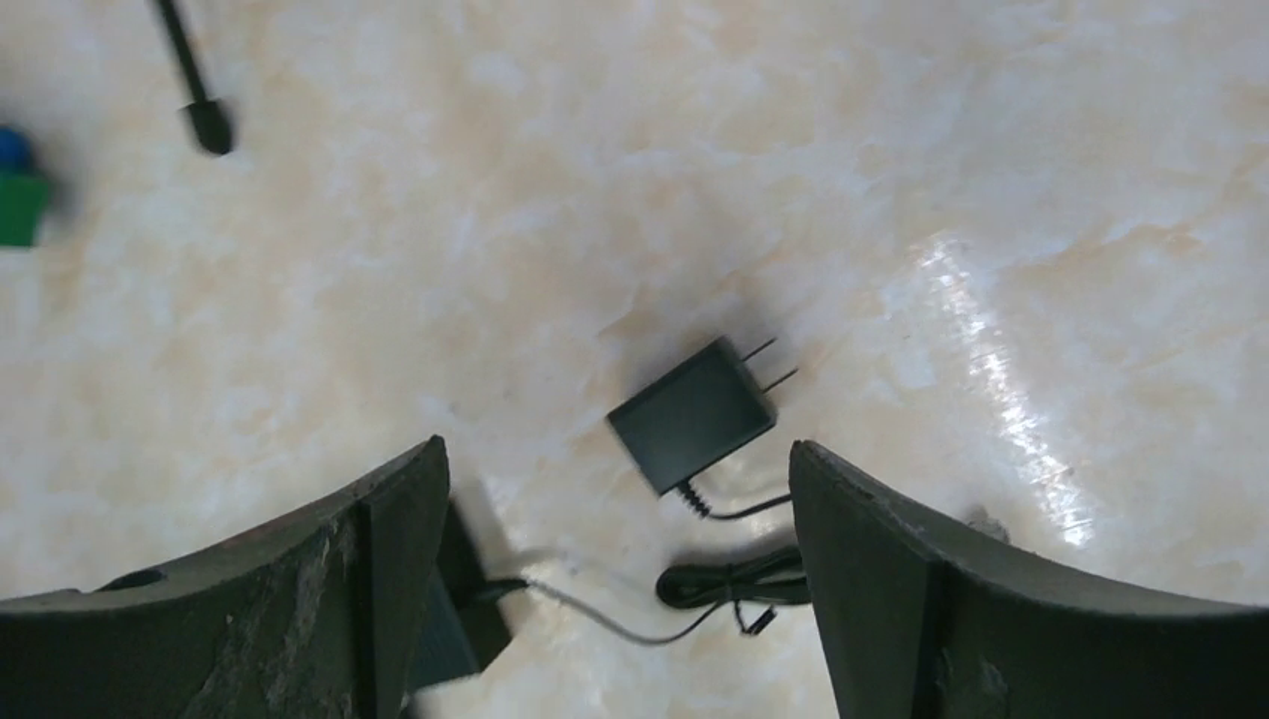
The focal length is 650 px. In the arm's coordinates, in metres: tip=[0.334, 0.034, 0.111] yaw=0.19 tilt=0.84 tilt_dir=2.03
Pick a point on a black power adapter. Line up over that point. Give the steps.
Black power adapter: at (702, 411)
Going straight down, the gripper lands at: (682, 411)
Gap right in the image ≈ 0.007 m
Gap up in the image ≈ 0.000 m
Image right, in the arm's axes = (cos(yaw), sin(yaw)) = (cos(0.19), sin(0.19)) = (0.982, 0.189)
Image up, in the arm's axes = (-sin(yaw), cos(yaw)) = (-0.189, 0.982)
Move = gap right * image right + gap up * image up = 0.007 * (0.982, 0.189) + 0.000 * (-0.189, 0.982) = (0.007, 0.001) m
New position = tip + move = (0.334, 0.034) + (0.007, 0.001) = (0.341, 0.035) m
Distance to move = sqrt(0.007^2 + 0.001^2) = 0.007 m
Already lined up (within 0.02 m)? 0.007 < 0.02, so yes
